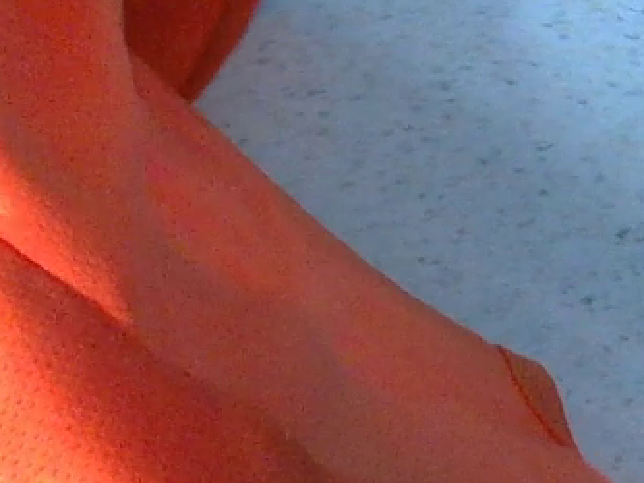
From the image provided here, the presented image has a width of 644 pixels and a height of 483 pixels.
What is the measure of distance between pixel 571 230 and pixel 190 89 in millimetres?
178

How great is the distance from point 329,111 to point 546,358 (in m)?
0.141

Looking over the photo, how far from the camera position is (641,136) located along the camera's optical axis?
13.09 inches

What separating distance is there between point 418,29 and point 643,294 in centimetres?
15.0

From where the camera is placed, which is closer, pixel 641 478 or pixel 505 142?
pixel 641 478

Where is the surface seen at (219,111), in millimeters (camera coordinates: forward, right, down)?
(352, -48, -60)

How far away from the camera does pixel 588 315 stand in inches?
12.17

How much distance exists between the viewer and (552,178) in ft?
1.080

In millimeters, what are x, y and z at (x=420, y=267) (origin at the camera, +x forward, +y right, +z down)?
(320, 40, 11)

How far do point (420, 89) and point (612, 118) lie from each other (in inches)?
3.16

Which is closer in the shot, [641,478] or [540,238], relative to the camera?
[641,478]

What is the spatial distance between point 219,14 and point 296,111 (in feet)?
0.193

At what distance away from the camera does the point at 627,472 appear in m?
0.288

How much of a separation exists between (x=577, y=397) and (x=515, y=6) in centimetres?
17.5

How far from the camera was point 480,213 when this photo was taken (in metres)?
0.326

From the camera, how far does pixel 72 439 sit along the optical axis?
0.079 meters

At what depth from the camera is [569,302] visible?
1.021 feet

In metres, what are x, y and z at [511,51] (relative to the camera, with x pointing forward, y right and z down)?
(0.350, 0.082, -0.083)

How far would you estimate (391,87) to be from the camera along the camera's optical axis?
1.144 feet

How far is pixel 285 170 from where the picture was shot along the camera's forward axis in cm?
34.0
